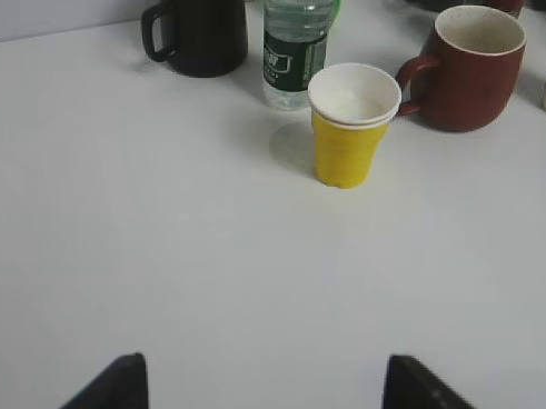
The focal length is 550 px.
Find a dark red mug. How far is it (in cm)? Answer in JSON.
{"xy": [463, 77], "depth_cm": 47.1}
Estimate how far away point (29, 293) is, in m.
0.40
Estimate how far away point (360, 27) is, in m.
0.63
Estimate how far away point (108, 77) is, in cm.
56.3
